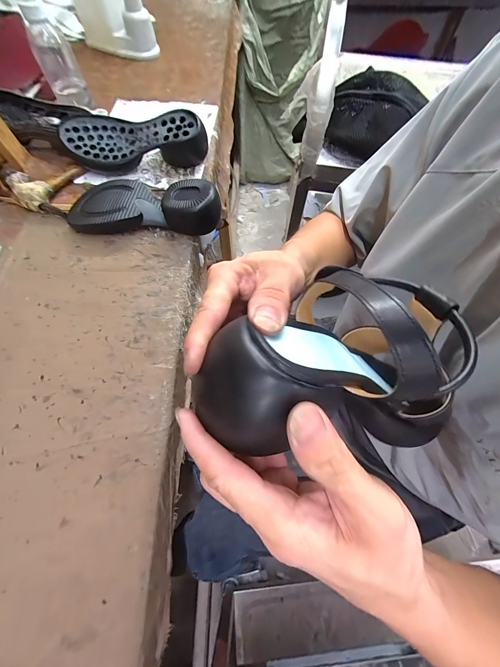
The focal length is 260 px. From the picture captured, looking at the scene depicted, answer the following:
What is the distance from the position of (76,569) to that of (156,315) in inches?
11.28

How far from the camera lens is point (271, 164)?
1371mm

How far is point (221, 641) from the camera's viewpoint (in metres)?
0.561

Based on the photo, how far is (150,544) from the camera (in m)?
0.267

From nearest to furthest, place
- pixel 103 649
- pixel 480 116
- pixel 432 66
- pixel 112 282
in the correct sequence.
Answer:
pixel 480 116
pixel 103 649
pixel 112 282
pixel 432 66

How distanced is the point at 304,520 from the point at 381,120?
58.1 centimetres

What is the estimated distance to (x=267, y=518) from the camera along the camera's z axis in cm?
12.0

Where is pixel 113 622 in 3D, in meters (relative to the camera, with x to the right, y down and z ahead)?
(-0.126, 0.266, 0.237)

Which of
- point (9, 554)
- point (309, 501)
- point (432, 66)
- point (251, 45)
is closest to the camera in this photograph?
point (309, 501)

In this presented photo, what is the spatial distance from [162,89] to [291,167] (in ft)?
3.119

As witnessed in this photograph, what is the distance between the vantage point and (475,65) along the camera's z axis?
0.641ft

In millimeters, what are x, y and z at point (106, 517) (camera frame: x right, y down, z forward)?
(-153, 195, 273)

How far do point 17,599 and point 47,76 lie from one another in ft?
2.887

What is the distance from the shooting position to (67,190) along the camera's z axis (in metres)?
0.476

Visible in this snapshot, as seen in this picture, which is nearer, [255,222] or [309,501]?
[309,501]

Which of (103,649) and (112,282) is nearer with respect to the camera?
(103,649)

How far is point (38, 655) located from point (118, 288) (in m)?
0.389

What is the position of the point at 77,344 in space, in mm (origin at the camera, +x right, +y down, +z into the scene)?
(-238, 15, 356)

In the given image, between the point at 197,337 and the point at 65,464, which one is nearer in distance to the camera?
the point at 197,337

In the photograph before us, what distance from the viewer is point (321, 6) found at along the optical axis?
1.067m

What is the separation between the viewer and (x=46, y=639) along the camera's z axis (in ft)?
0.760

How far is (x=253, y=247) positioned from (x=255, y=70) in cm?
72.7

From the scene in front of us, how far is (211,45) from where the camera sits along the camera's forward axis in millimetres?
727
